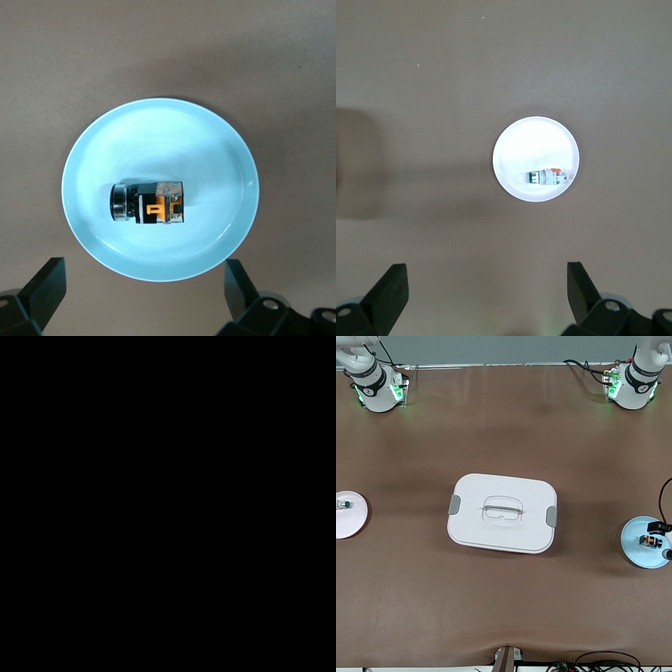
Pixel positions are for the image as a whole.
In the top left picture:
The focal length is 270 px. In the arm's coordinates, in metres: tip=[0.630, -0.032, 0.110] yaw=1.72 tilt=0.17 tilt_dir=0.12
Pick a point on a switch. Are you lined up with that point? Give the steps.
Switch: pixel (149, 203)
Spot straight below the gripper: (150, 217)
Gap right in the picture ≈ 0.000 m
Gap up in the picture ≈ 0.013 m
Picture right, in the arm's axes = (cos(yaw), sin(yaw)) = (cos(1.72), sin(1.72)) = (-0.149, 0.989)
Picture up, in the arm's axes = (-sin(yaw), cos(yaw)) = (-0.989, -0.149)
Move = gap right × picture right + gap up × picture up = 0.000 × (-0.149, 0.989) + 0.013 × (-0.989, -0.149) = (-0.013, -0.002) m
Goal = tip + move = (0.630, -0.032) + (-0.013, -0.002) = (0.617, -0.034) m
Length of the move = √((-0.013)² + (-0.002)²) = 0.013 m
Lined up (within 0.02 m)? 0.013 < 0.02, so yes
